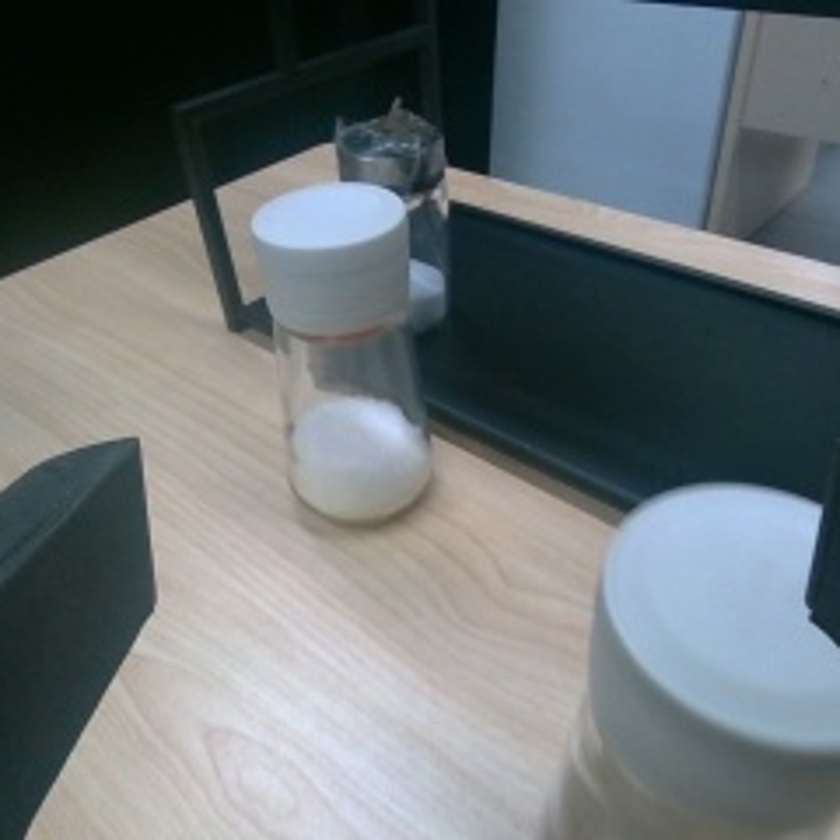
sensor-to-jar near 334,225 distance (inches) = 12
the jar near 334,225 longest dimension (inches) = 6
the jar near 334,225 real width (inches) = 2
